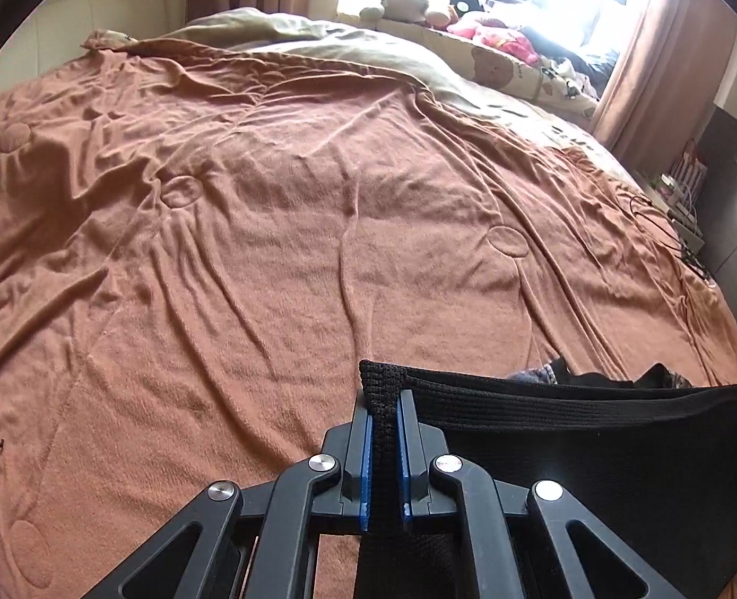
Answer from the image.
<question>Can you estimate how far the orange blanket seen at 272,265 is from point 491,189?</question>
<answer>34.0 centimeters</answer>
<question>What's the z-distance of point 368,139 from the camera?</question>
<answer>45.9 centimeters</answer>
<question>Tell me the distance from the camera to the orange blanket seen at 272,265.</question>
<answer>29.9 centimeters</answer>
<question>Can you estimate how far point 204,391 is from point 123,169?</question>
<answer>31.3 centimeters</answer>
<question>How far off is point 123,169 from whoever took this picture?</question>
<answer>30.0 centimeters</answer>
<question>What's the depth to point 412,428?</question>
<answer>8.9 centimeters</answer>
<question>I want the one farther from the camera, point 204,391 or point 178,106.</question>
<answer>Point 178,106</answer>
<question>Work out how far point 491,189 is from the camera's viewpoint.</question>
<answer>44.6 centimeters</answer>
